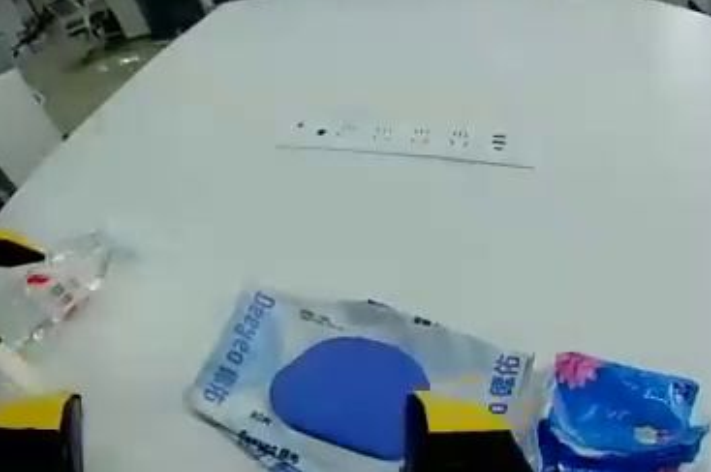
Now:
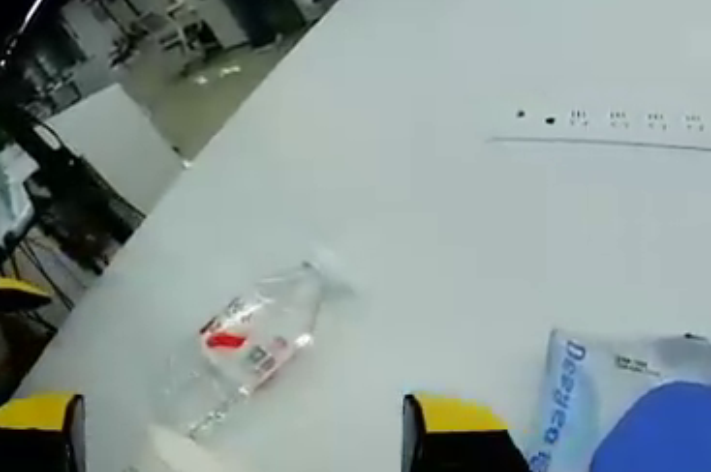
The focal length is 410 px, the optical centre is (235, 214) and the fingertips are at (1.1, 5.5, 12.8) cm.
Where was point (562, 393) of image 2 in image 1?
[246, 328]
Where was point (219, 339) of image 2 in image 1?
[35, 278]
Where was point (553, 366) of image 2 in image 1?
[240, 308]
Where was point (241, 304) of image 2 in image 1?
[52, 255]
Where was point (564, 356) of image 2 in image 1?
[252, 303]
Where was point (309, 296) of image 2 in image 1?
[99, 254]
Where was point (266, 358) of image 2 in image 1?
[64, 294]
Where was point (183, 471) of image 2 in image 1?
[9, 373]
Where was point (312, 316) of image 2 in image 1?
[102, 268]
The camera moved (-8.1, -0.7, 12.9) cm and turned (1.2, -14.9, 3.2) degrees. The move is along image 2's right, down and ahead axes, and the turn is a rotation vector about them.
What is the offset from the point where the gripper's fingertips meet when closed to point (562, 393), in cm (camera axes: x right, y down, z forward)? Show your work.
In image 1: (246, 328)
Lens distortion: too large to triangulate
Estimated depth ≈ 14.3 cm
Right of the camera ≈ 16.7 cm
Down from the camera ≈ 9.1 cm
Offset = (right, down, depth) - fingertips = (16.7, 9.1, 14.3) - (1.1, 5.5, 12.8) = (15.6, 3.6, 1.5) cm
Between the fingers? no
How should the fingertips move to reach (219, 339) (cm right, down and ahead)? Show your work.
In image 1: (35, 278)
Lens distortion: too large to triangulate
Estimated depth ≈ 27.3 cm
Right of the camera ≈ -1.1 cm
Down from the camera ≈ 8.6 cm
Offset = (right, down, depth) - fingertips = (-1.1, 8.6, 27.3) - (1.1, 5.5, 12.8) = (-2.2, 3.1, 14.5) cm
Between the fingers? no
